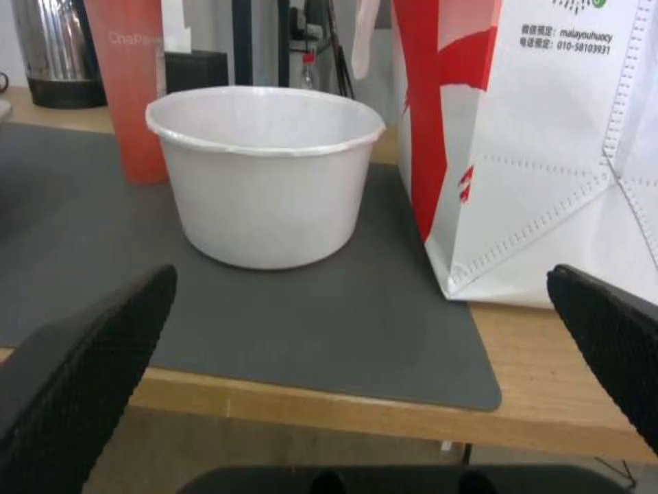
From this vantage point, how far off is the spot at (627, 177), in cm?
roughly 24.3 cm
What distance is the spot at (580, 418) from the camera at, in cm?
roughly 21.2 cm
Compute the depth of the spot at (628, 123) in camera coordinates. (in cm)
roughly 23.2 cm
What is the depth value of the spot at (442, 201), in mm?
roughly 282 mm
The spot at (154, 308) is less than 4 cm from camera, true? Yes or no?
no
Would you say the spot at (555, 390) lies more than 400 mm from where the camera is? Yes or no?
no
